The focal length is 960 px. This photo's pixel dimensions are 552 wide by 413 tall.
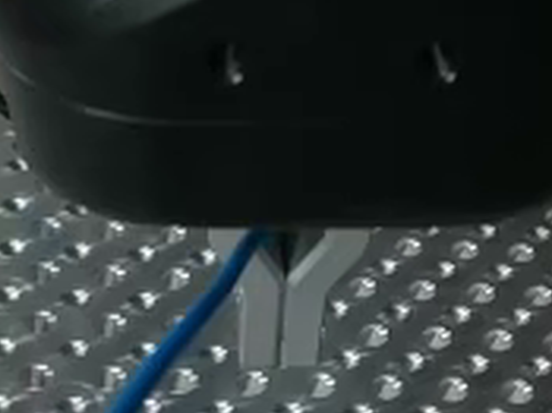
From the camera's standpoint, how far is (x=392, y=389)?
28.0cm

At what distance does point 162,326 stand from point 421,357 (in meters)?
0.078

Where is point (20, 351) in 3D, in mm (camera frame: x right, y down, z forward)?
(-71, 40, 260)

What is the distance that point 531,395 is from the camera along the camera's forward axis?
28.6cm

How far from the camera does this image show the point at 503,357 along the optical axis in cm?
29.5

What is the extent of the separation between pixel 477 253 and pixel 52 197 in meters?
0.144

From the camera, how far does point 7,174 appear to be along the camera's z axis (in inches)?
12.38

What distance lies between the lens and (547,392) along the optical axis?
0.944 ft

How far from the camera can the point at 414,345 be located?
11.48 inches

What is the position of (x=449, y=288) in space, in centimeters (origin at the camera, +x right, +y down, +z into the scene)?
(5.6, 2.7, 31.4)

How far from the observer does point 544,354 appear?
0.299m

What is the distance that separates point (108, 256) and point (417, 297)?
99 millimetres

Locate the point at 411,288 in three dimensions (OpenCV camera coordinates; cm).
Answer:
(4.3, 2.6, 31.0)

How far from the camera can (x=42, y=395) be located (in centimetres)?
25.1

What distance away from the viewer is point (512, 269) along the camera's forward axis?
1.074ft
